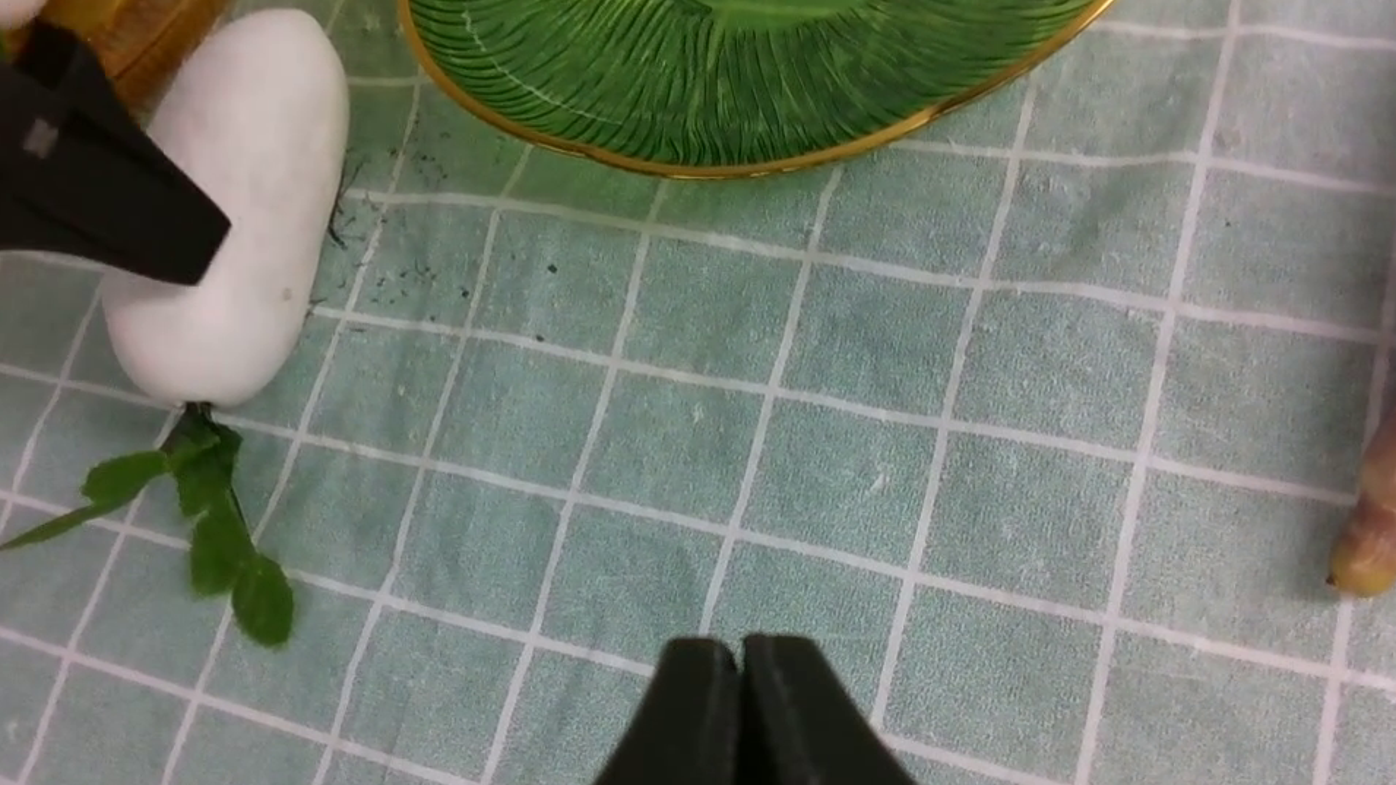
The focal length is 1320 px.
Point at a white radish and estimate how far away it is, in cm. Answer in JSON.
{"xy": [247, 124], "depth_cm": 39.3}
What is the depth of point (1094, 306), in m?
0.340
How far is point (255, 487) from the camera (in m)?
0.397
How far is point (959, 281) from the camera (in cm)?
35.5
